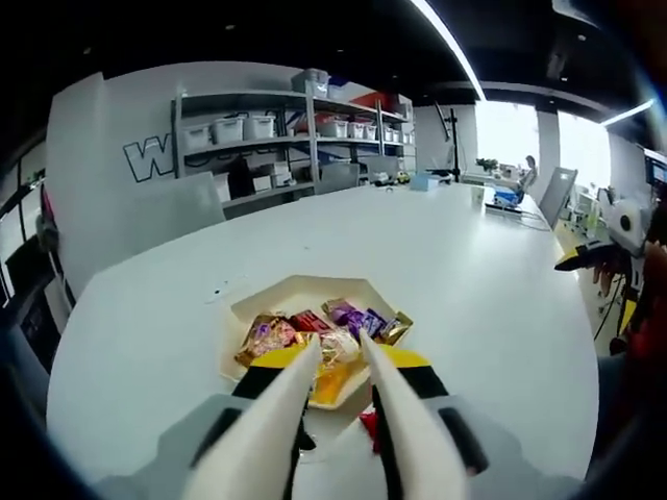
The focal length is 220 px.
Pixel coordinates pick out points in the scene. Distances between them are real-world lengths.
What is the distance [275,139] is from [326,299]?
2.119 metres

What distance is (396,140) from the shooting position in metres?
3.642

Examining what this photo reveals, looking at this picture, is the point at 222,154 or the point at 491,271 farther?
the point at 222,154

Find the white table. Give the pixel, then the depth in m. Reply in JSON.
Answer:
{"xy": [490, 291], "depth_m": 0.289}

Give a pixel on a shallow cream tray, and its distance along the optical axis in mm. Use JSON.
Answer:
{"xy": [237, 314], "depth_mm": 259}

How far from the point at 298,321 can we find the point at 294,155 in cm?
301.1

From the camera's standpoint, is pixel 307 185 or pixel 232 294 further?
pixel 307 185

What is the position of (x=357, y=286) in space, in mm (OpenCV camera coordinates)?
(27, 50, 297)

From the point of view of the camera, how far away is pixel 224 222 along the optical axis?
2.894ft

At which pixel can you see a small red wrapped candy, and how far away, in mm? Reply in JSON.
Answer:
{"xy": [368, 420], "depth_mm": 139}

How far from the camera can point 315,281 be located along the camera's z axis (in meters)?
0.318

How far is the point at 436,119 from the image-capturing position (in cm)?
438.9

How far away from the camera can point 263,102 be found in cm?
204.2

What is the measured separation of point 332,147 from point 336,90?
3.240 ft

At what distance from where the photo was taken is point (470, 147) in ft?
14.046

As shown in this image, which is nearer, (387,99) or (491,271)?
(491,271)

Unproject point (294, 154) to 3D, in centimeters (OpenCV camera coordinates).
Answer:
(-60.9, -134.2, 284.2)

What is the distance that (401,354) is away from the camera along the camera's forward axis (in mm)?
88

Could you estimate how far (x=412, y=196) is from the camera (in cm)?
106.5
